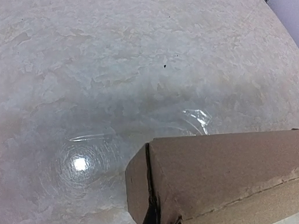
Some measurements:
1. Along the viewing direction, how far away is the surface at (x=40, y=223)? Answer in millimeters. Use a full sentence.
The distance between the lens and the surface at (x=40, y=223) is 218 mm.
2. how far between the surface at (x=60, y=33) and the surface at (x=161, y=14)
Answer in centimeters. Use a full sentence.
The direct distance between the surface at (x=60, y=33) and the surface at (x=161, y=14) works out to 22 cm.
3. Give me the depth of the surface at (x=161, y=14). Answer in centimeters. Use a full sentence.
Relative to the camera, the surface at (x=161, y=14) sits at a depth of 42 cm.
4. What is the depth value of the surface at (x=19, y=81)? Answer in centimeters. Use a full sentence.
Seen from the camera, the surface at (x=19, y=81) lies at a depth of 29 cm.
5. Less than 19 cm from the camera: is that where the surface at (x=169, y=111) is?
no
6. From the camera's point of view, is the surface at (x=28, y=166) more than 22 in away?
no
